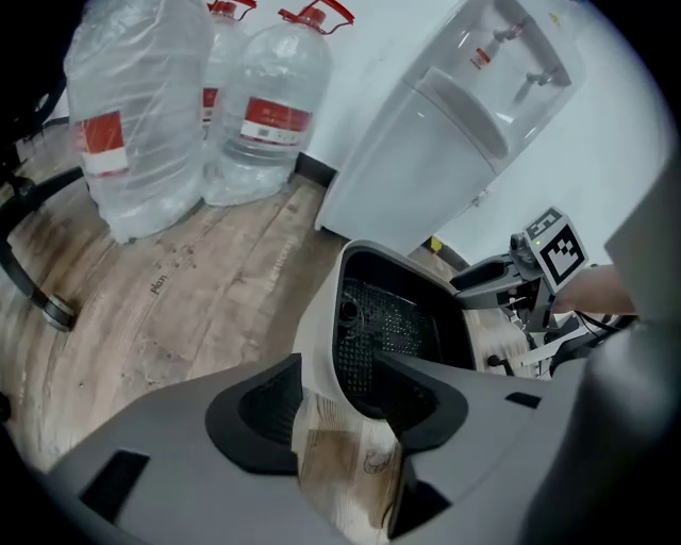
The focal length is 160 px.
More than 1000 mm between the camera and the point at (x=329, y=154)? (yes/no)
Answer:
no
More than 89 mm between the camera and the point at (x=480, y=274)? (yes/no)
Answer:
yes
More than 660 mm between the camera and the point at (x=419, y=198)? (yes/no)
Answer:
no
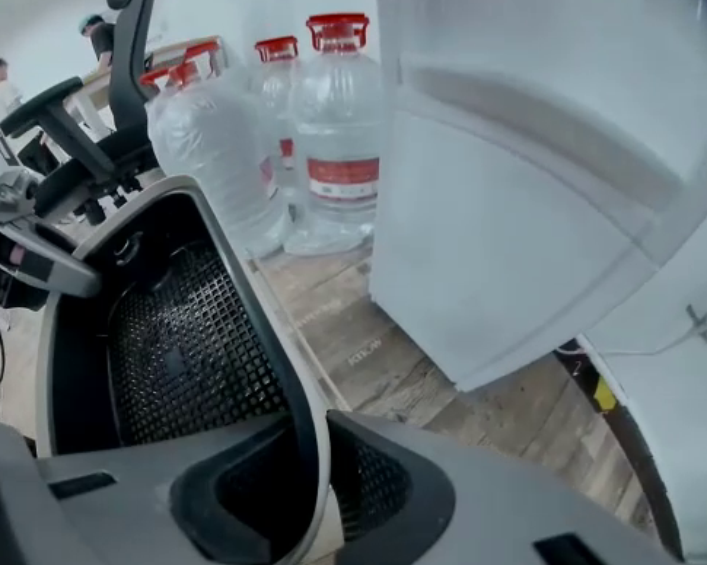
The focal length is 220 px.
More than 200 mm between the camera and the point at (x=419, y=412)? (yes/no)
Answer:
yes
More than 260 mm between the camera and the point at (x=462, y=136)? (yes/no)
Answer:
no
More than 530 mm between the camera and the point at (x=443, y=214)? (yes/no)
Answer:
no
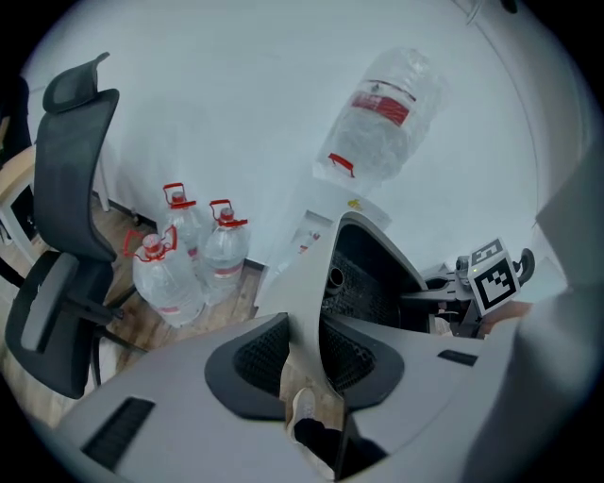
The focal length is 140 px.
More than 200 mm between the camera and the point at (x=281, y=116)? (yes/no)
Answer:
yes
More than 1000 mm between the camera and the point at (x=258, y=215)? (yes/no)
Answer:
no
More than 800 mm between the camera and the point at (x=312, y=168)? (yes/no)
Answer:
no
